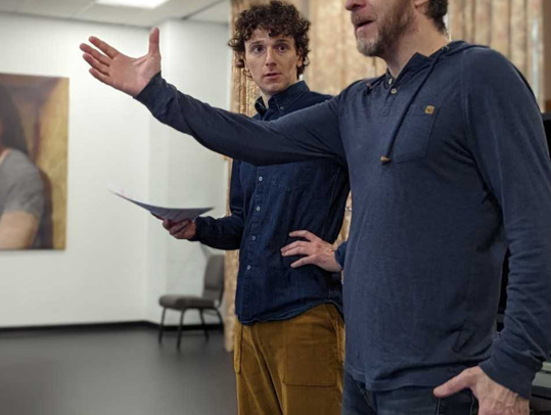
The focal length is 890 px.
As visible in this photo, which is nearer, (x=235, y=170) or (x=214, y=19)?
(x=235, y=170)

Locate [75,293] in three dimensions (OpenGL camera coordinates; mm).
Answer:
(-2176, -940, -9556)

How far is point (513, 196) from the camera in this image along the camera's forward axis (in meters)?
1.50

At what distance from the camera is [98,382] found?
21.4ft

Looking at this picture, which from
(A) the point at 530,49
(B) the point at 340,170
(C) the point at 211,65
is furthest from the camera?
(C) the point at 211,65

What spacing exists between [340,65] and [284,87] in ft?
15.7

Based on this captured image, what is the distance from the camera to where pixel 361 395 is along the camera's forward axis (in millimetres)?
1689

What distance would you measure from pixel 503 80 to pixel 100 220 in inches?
336

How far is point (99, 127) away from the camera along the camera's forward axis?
9.71 meters

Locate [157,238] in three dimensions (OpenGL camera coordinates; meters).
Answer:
(-1.31, -0.35, -9.81)

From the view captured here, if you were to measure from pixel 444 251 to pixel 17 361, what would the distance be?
6.48m

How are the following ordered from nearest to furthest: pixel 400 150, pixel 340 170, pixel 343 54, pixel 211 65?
1. pixel 400 150
2. pixel 340 170
3. pixel 343 54
4. pixel 211 65

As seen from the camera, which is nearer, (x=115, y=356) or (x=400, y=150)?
(x=400, y=150)

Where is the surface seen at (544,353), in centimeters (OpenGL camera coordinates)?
(44, -24, -149)

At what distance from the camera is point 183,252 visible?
970 cm

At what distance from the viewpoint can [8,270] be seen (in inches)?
361

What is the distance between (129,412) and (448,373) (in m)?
4.28

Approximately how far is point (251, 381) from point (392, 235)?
891mm

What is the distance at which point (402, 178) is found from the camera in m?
1.60

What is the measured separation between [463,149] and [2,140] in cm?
819

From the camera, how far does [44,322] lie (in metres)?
9.38

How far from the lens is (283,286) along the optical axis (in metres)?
2.27

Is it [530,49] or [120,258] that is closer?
[530,49]
